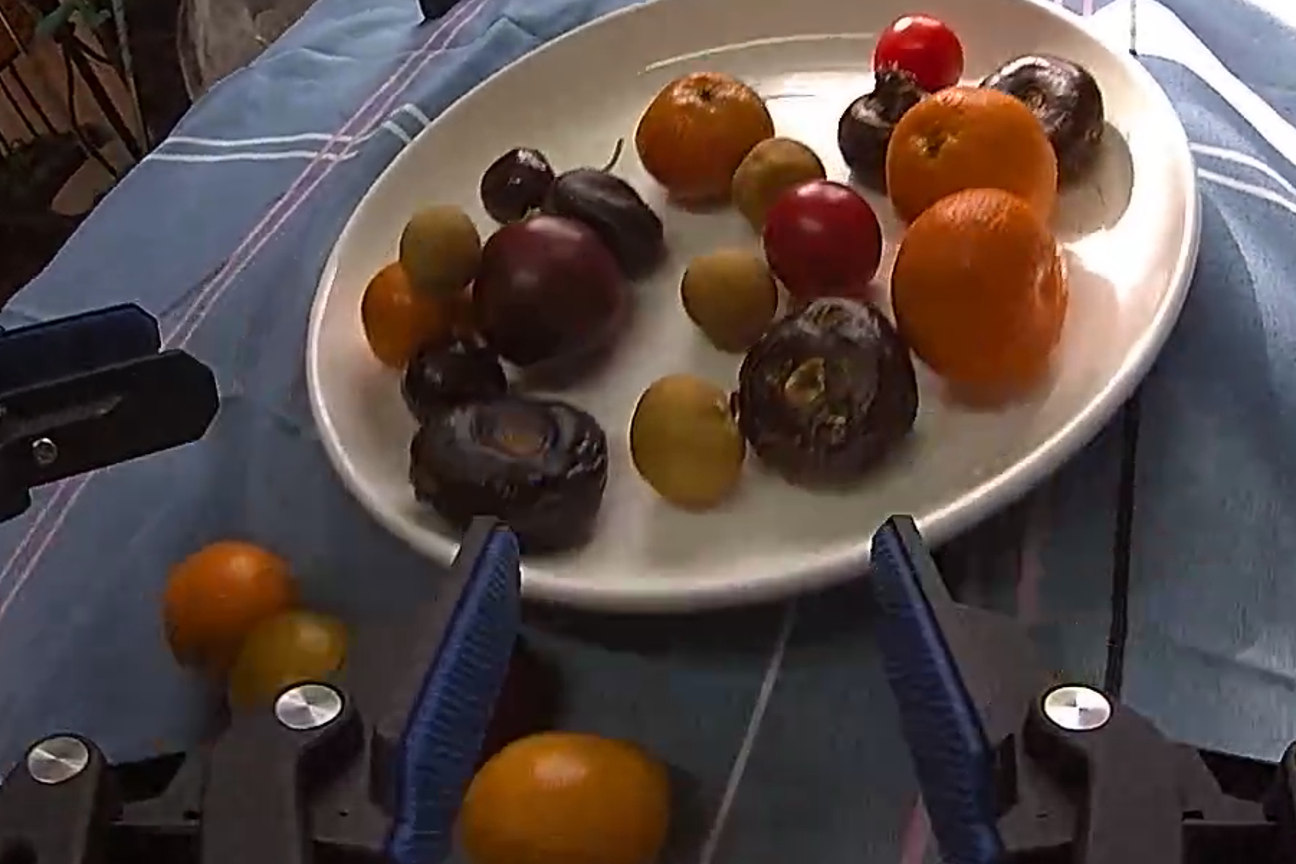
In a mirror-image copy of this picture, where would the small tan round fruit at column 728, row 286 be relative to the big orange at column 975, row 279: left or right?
right

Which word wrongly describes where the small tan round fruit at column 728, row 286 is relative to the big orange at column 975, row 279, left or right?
right

